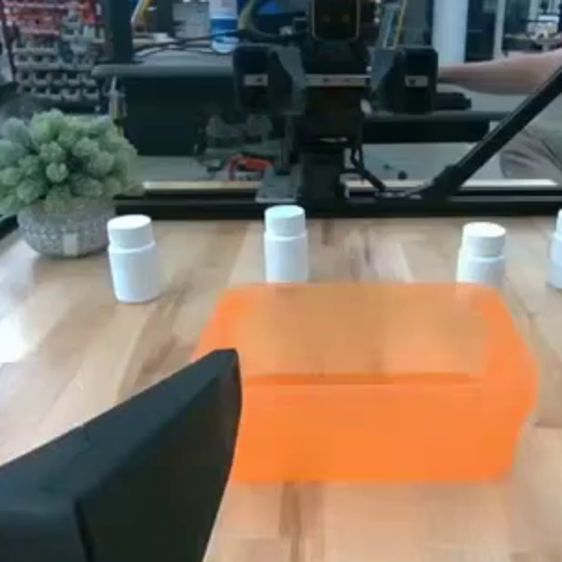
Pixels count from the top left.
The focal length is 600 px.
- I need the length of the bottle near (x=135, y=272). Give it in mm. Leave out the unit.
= 78
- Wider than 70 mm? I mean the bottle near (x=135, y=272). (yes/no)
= no
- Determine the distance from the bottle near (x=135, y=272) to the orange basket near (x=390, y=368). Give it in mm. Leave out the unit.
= 261
